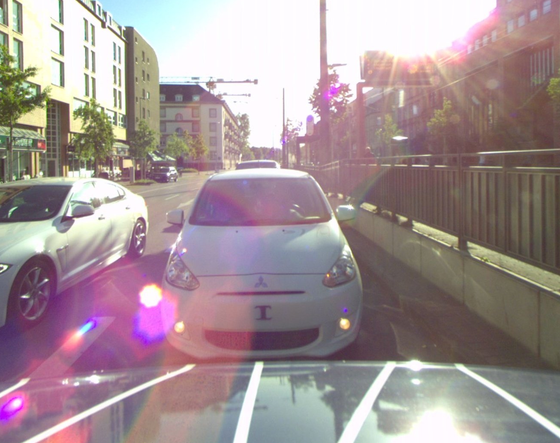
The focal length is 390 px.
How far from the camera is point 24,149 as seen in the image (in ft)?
86.4

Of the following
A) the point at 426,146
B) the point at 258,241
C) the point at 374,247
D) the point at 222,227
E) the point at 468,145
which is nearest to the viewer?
the point at 258,241

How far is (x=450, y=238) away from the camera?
434 cm

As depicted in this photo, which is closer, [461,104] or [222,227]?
[222,227]

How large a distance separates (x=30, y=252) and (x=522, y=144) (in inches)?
1927

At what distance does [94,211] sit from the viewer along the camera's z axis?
17.9ft

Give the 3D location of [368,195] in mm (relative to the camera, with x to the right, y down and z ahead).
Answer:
(1641, -525, 7397)

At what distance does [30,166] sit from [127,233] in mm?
29118

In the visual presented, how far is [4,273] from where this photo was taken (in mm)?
3537

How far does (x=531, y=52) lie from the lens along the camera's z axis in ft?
132

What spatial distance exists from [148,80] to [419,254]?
57.8 m

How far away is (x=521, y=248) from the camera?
312cm

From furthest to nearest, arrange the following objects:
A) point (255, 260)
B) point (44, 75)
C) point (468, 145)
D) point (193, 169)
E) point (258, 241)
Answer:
point (193, 169) > point (468, 145) > point (44, 75) > point (258, 241) > point (255, 260)

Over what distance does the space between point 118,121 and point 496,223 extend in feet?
159

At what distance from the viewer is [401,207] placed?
223 inches

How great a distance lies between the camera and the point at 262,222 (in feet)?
15.4

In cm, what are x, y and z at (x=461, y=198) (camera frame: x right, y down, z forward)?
(176, -24, 392)

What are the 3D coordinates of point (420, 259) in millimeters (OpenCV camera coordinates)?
(1617, 410, 4752)

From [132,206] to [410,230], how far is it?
4527mm

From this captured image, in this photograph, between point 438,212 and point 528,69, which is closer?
point 438,212

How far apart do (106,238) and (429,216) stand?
4.26 metres

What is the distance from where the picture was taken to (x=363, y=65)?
8.16 m

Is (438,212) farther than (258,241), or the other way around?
(438,212)
